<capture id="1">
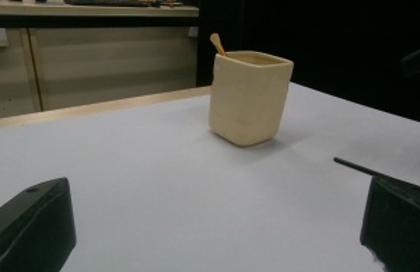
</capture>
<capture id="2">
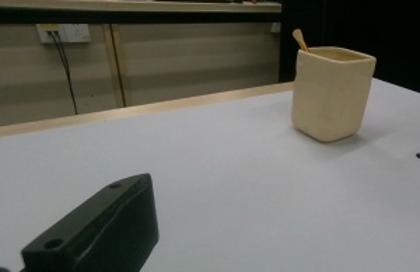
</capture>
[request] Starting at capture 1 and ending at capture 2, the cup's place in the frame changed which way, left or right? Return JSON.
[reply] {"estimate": "right"}
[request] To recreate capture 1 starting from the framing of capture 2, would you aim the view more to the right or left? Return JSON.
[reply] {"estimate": "right"}
